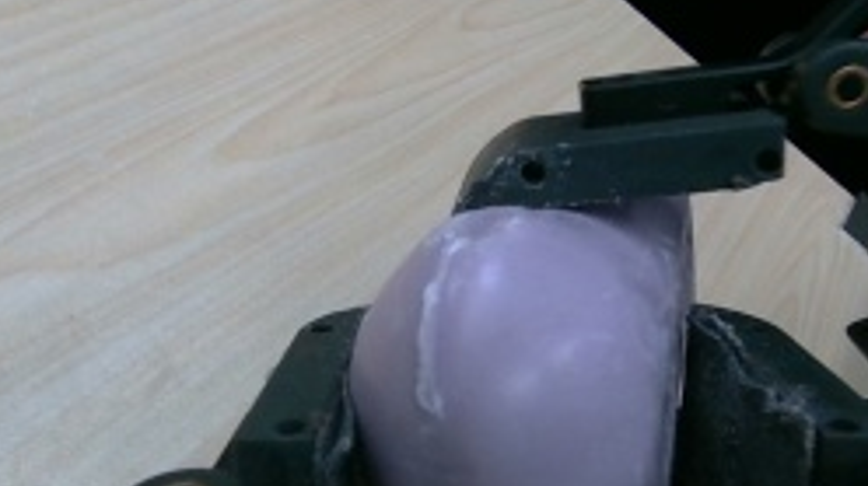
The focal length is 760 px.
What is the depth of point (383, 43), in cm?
31.1
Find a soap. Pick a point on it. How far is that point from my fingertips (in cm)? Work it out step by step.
Where the fingertips would meet: pixel (541, 361), depth ≈ 11.4 cm
Soap: pixel (516, 379), depth ≈ 7.2 cm
Forward = object depth - fingertip depth = 7.2 - 11.4 = -4.2 cm
Right of the fingertips ≈ -0.6 cm
Down from the fingertips ≈ -0.1 cm
Distance = √(forward² + right² + down²) = √((-4.2)² + (-0.6)² + (-0.1)²) = 4.2 cm
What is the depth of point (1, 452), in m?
0.168
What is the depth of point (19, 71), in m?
0.225
